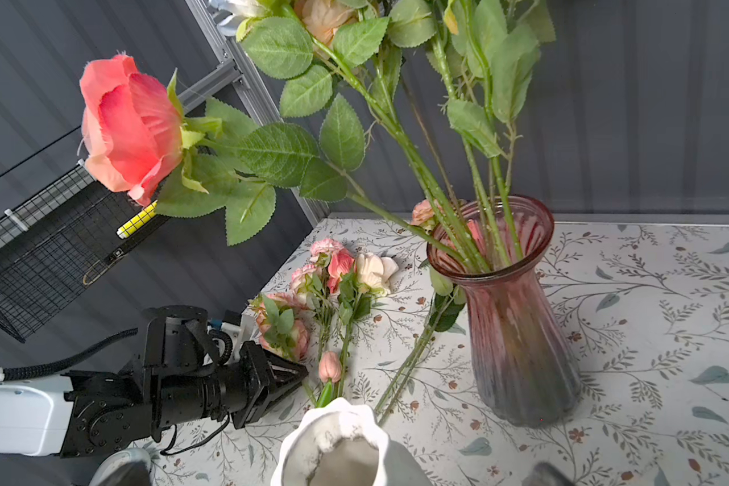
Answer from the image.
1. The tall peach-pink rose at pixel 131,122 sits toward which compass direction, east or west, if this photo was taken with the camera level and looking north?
West
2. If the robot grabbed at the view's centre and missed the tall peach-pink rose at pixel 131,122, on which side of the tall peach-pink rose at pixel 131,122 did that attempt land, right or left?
Right
